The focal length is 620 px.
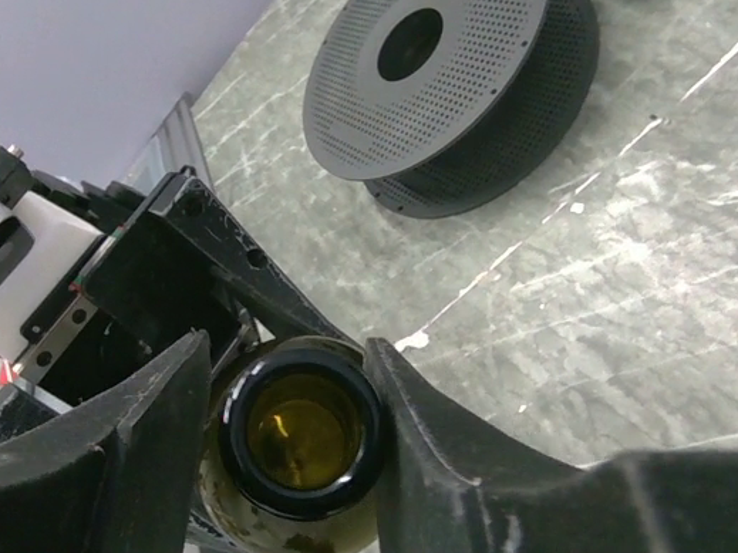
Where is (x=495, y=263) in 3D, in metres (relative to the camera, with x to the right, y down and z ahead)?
(0.077, -0.008, 0.392)

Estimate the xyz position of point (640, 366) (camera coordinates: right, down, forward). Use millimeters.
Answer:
(131, 44, 315)

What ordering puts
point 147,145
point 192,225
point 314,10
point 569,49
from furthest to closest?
point 147,145 → point 314,10 → point 569,49 → point 192,225

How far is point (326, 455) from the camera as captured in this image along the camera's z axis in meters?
0.119

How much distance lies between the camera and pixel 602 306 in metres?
0.338

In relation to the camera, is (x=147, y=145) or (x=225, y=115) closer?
(x=225, y=115)

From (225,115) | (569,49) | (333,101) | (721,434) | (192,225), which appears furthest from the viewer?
(225,115)

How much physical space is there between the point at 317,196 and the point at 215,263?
0.995 feet

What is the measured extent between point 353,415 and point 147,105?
76.6cm

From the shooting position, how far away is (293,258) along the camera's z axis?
529 mm

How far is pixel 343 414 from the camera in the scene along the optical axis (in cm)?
11.8

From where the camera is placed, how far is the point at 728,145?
1.064ft

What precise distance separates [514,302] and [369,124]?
0.149 meters

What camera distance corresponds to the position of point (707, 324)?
0.303m

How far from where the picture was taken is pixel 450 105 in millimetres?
366

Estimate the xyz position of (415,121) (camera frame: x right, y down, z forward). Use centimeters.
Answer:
(2.8, -9.5, 38.3)

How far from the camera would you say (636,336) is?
1.054 feet

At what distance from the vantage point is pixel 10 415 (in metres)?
0.197

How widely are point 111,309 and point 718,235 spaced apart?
0.281 metres

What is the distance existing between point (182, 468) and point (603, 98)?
35.3 cm

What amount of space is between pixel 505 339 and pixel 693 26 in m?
0.203

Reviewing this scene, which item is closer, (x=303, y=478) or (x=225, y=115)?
(x=303, y=478)
